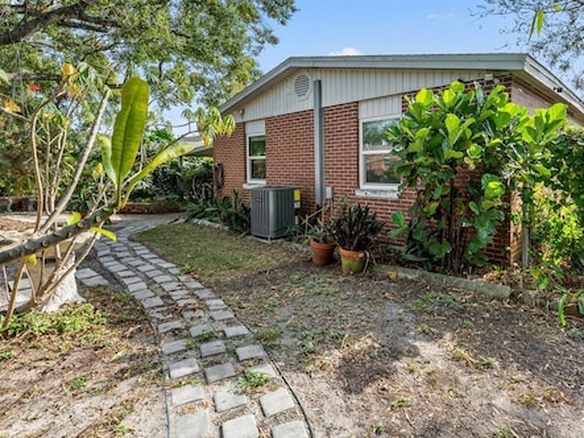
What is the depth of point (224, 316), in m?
3.637
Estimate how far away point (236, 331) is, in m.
3.281
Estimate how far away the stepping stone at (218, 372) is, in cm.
262.8
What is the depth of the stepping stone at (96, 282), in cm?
471.5
